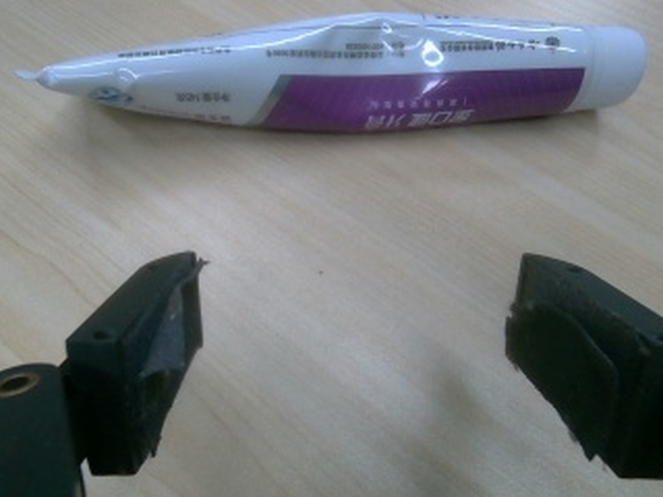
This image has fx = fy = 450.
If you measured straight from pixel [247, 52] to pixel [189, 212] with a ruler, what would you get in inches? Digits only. 2.0
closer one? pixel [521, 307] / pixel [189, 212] pixel [521, 307]
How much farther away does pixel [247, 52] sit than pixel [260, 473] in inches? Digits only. 1.0
